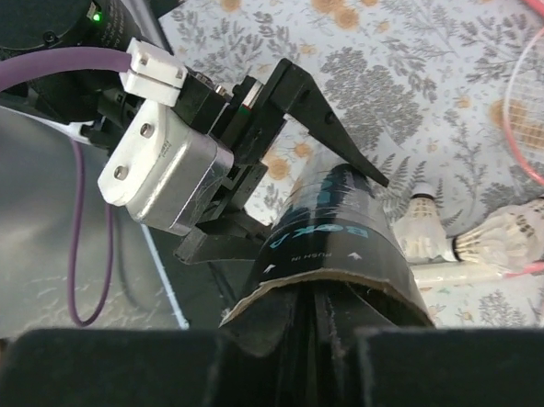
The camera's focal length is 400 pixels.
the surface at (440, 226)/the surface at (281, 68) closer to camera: the surface at (281, 68)
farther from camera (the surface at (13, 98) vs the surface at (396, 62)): the surface at (396, 62)
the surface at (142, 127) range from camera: 16.6 centimeters
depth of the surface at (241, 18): 57.0 centimeters
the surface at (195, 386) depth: 3.2 centimeters
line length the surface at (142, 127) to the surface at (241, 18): 46.6 centimeters
